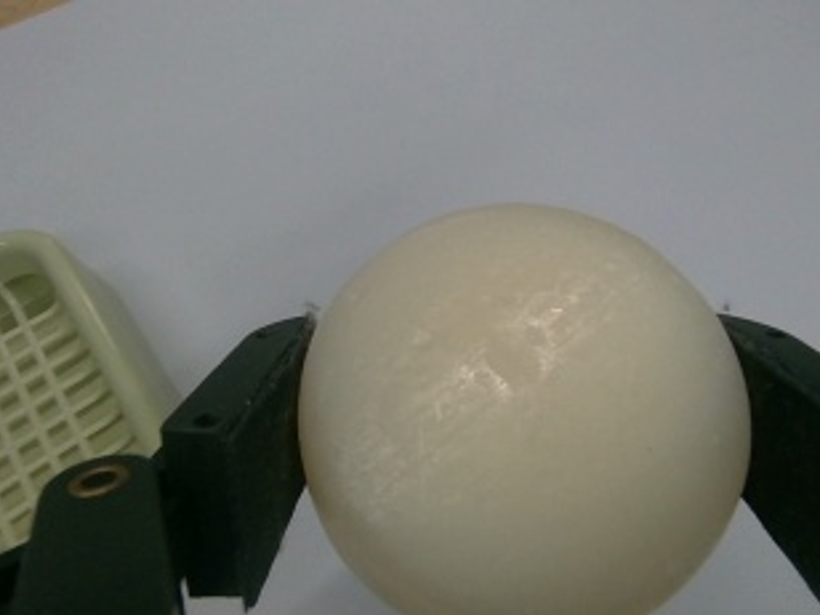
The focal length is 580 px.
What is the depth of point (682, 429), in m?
0.073
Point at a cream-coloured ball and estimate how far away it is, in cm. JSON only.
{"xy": [525, 429], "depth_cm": 7.1}
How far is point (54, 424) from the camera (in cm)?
17.4
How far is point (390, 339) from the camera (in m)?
0.077
